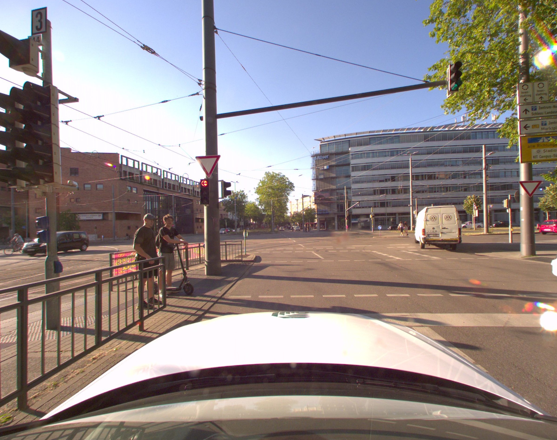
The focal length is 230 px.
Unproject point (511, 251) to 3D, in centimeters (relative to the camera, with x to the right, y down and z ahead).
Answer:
(1195, 160, 1107)

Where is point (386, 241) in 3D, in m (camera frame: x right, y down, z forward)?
(9.62, 1.89, 19.64)

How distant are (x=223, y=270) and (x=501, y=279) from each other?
8443mm

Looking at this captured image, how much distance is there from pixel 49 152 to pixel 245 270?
19.2 feet

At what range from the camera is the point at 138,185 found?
61.3 metres

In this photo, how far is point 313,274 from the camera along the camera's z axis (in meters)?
7.15

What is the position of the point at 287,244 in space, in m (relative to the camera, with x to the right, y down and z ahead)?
(0.86, 2.18, 20.16)

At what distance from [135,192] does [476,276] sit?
69.4m

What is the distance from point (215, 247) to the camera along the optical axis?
7.62 meters

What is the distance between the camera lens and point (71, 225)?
157 ft

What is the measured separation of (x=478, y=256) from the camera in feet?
33.6

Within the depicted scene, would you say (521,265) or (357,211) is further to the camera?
(357,211)

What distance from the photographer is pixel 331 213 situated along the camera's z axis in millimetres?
62684

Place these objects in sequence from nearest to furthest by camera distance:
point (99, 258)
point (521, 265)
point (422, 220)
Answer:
point (521, 265) < point (422, 220) < point (99, 258)

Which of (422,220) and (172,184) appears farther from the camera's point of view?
(172,184)

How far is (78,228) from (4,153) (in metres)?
59.9

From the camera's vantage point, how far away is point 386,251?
42.2 ft

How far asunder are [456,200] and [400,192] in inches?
554

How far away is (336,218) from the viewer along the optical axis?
203 feet

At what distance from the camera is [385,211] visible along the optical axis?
189 feet

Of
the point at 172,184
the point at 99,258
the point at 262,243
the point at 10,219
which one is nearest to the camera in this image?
the point at 99,258

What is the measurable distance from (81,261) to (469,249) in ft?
74.5

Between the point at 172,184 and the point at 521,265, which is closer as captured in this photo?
the point at 521,265
